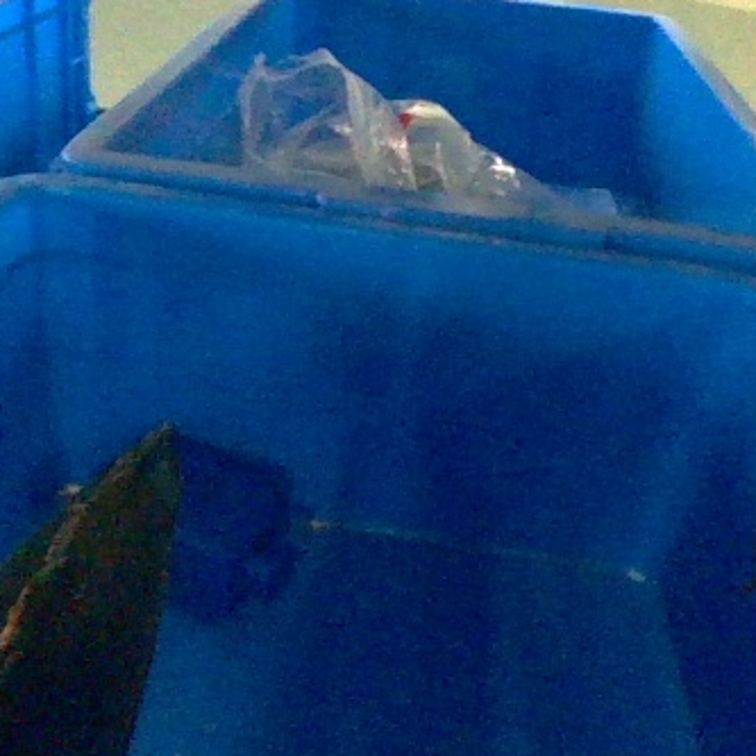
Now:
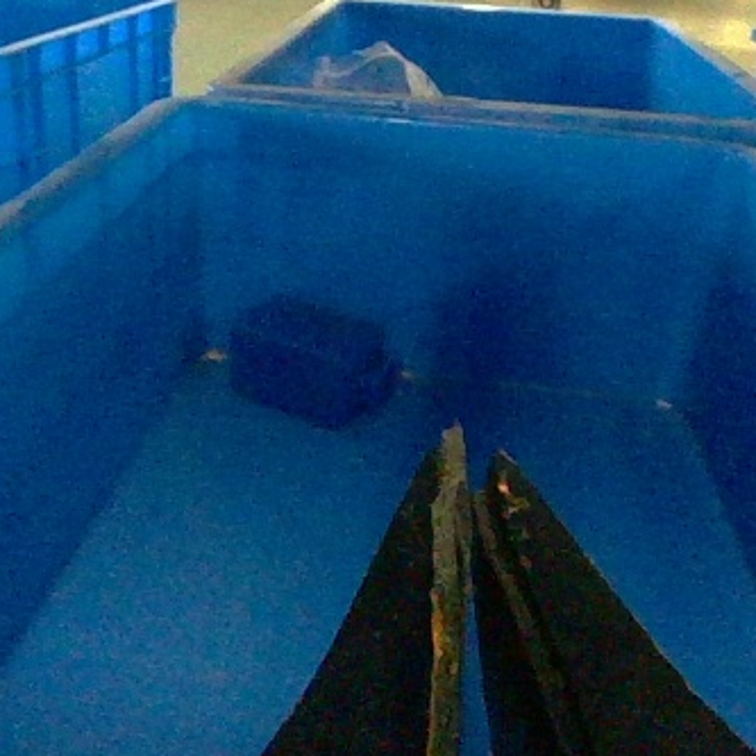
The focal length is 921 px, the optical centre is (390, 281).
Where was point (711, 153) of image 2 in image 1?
[722, 293]
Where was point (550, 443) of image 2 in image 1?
[489, 648]
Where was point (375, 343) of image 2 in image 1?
[271, 509]
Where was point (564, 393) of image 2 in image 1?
[513, 561]
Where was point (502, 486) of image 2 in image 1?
on the gripper
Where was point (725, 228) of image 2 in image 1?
[733, 395]
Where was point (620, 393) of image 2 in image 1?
[584, 563]
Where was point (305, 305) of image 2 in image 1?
[188, 440]
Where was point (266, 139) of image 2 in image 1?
[136, 235]
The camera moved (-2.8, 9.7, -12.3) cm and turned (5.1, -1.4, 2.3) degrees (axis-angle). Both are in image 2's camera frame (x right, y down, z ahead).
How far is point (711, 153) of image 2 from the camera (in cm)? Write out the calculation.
In image 1: (722, 293)
Lens distortion: small
Corrected for the turn = (722, 293) rotated by (-5.1, 1.4, -2.3) degrees = (751, 362)
Parallax in y = 362 - 153 = 209 px
Pixels from centre = 362 - 281 = 81 px
Depth = (focal length × move down - pixels from centre × move ahead) / parallax = (921 × 9.7 - 81 × (-12.3)) / 209 = (8933.7 - (-996.3)) / 209 = 9930 / 209 = 47.5 cm
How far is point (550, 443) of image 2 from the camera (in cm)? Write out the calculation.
In image 1: (489, 648)
Lens distortion: small
Corrected for the turn = (489, 648) rotated by (-5.1, 1.4, -2.3) degrees = (533, 743)
Parallax in y = 743 - 443 = 300 px
Pixels from centre = 743 - 281 = 462 px
Depth = (focal length × move down - pixels from centre × move ahead) / parallax = (921 × 9.7 - 462 × (-12.3)) / 300 = (8933.7 - (-5682.6)) / 300 = 14616.3 / 300 = 48.7 cm
